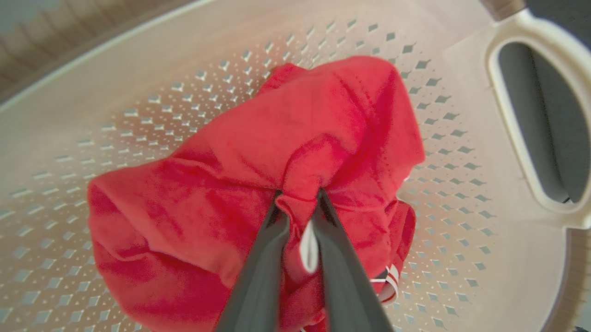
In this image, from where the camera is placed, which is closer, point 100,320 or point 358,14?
point 358,14

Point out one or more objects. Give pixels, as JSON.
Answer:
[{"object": "perforated basket", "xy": [138, 69]}, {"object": "red clothing", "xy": [299, 128]}]

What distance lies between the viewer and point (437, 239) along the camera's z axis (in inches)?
6.78

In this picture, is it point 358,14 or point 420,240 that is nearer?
point 358,14

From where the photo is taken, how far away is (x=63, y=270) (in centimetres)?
14.2

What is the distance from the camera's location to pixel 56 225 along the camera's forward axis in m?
0.140

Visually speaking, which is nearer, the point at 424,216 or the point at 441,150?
the point at 441,150

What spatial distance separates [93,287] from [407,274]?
242 millimetres

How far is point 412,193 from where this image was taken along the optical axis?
0.188 meters

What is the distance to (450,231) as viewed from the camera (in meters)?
0.165

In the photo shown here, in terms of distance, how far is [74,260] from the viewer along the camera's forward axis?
0.152m

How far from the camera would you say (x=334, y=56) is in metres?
0.154

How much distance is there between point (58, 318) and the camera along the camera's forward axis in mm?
129

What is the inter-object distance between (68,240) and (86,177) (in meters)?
0.050

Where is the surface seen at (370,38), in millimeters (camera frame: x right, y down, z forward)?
(46, -83, 133)

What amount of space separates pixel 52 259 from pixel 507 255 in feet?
0.946

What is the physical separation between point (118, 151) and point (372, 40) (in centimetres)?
17.4

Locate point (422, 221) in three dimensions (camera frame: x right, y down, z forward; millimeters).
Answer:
(106, 38, 185)
